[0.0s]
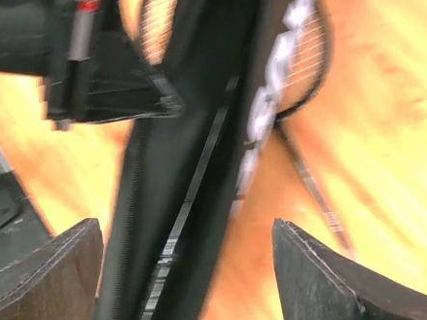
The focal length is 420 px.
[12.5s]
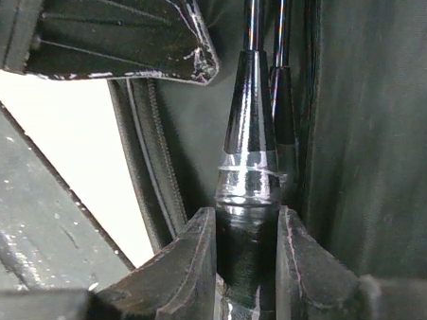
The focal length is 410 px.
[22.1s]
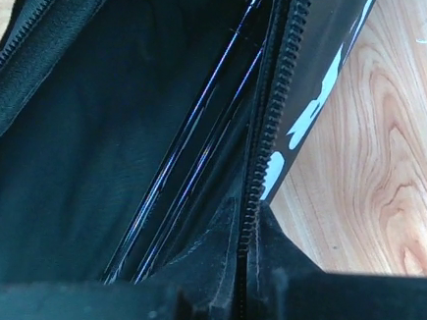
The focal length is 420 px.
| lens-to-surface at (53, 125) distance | 26.7cm |
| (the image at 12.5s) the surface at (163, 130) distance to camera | 20.8cm |
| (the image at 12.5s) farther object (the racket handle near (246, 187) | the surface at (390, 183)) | the surface at (390, 183) |
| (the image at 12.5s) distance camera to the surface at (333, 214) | 21.0cm |
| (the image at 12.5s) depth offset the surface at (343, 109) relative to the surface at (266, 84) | 6.7cm |
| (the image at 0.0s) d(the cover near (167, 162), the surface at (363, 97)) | 22.2cm |
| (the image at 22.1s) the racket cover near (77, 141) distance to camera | 27.0cm |
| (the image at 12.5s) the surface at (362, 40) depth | 19.5cm |
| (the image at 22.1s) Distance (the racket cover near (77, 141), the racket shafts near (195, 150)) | 7.4cm |
